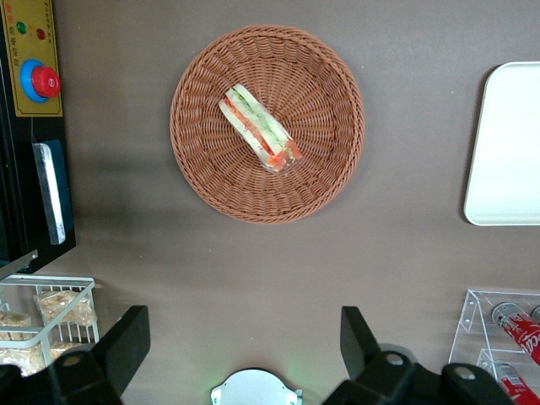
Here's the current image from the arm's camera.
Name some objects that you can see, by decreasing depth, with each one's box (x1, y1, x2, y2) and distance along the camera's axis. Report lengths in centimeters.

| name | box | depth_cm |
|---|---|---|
| white wire basket | [0, 274, 100, 367] | 65.6 |
| plastic wrapped bread | [51, 342, 83, 361] | 65.5 |
| clear plastic bin | [449, 290, 540, 396] | 65.3 |
| plastic wrapped bread | [36, 290, 97, 327] | 61.7 |
| red soda can | [492, 303, 540, 365] | 58.6 |
| white rectangular tray | [464, 62, 540, 225] | 55.5 |
| red soda can | [494, 362, 540, 405] | 53.4 |
| round wicker basket | [170, 25, 364, 224] | 50.7 |
| plastic wrapped bread | [0, 343, 46, 376] | 50.7 |
| black toaster oven | [0, 0, 75, 279] | 48.3 |
| wrapped sandwich | [219, 84, 302, 173] | 44.0 |

